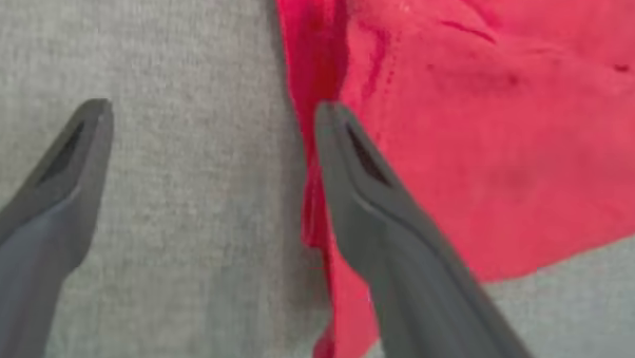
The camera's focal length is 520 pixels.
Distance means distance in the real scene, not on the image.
Estimate the distance that separates point (138, 119) and point (538, 277).
Answer: 16.3 centimetres
Estimate the distance that separates point (609, 204) and point (138, 286).
Answer: 19.4 centimetres
Estimate the distance that separates point (326, 124) and point (348, 349).
Answer: 7.5 centimetres
Tell me the distance from the viewpoint to point (538, 277).
Answer: 21.5 centimetres
So how far away from us is point (138, 286) in this picture?
Answer: 12.1 centimetres
Distance of point (326, 124) from camera < 4.3 centimetres? (Y/N)
Answer: N
Compute the depth of point (609, 204) in camera coordinates.
Answer: 23.6 centimetres
